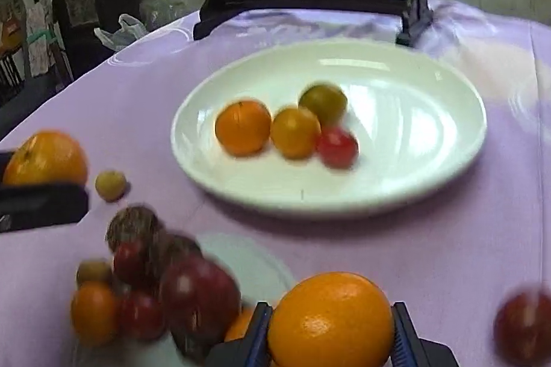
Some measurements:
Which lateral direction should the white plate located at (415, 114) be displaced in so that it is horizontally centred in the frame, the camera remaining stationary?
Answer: left
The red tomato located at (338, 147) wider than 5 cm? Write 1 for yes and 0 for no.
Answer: 0
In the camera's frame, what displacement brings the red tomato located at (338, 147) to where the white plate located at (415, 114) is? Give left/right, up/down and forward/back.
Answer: right by 6.9 cm, up by 4.2 cm, forward by 5.9 cm
